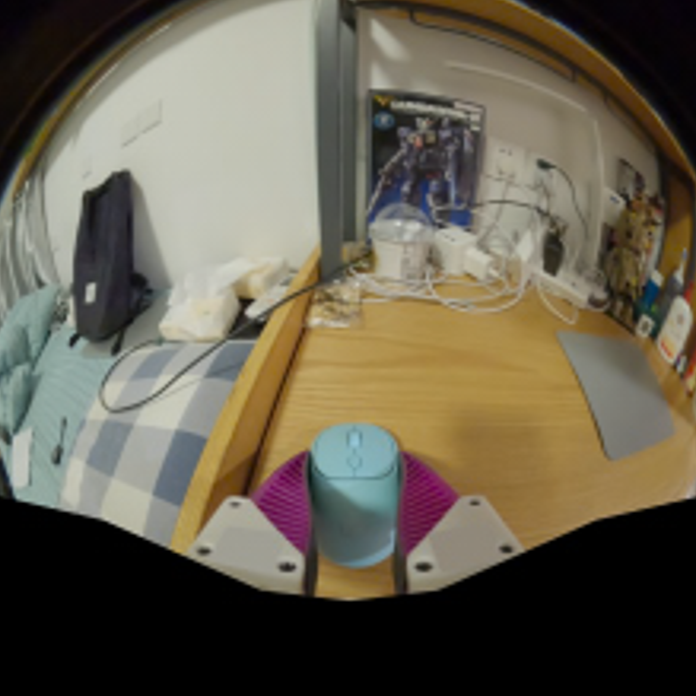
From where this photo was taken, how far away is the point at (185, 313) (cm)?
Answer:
45.1
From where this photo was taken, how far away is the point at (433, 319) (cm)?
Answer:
33.7
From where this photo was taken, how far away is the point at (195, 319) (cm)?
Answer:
44.2
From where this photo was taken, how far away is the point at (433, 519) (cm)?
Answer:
8.8
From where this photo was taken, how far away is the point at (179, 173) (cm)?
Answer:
48.2
